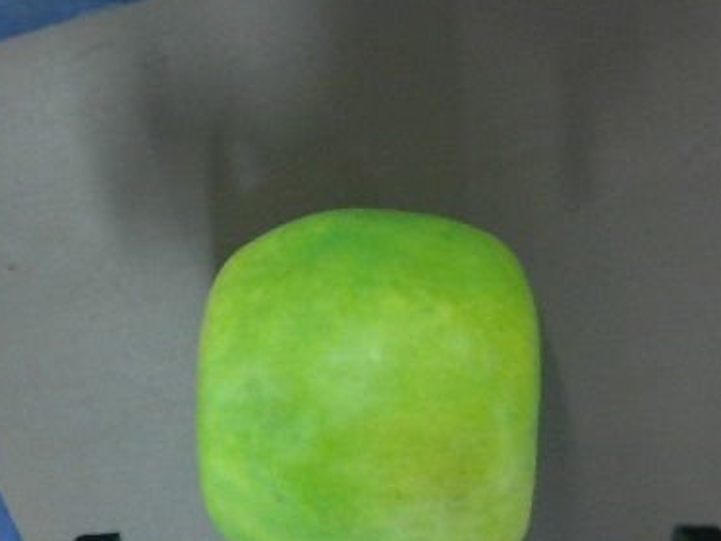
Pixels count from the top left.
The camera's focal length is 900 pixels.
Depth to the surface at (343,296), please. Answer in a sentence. Measured from the camera, the surface at (343,296) is 17.0 cm away.
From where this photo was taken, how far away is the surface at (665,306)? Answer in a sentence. The estimated depth of the surface at (665,306) from the camera is 24.5 cm.
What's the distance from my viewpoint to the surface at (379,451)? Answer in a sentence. Looking through the camera, the surface at (379,451) is about 16.7 cm away.
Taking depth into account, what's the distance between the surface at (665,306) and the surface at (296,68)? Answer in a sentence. The surface at (665,306) and the surface at (296,68) sit about 11.8 cm from each other.
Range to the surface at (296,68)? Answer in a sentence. Relative to the camera, the surface at (296,68) sits at a depth of 21.1 cm.
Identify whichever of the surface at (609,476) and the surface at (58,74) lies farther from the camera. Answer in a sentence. Between the surface at (609,476) and the surface at (58,74), the greater distance from the camera belongs to the surface at (609,476).
